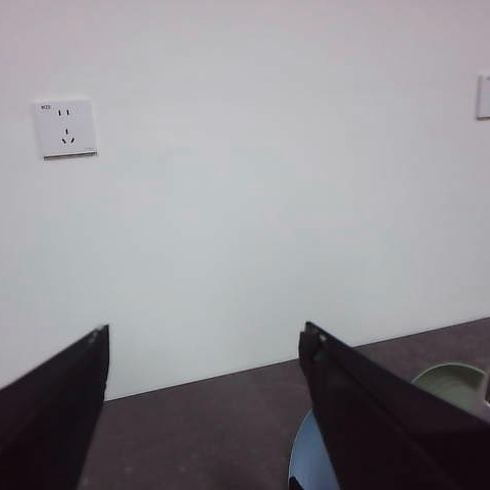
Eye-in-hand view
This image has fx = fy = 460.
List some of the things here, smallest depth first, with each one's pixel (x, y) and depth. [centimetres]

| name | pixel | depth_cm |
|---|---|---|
| green bowl | [458, 384] | 62.3 |
| white wall power outlet | [63, 128] | 77.4 |

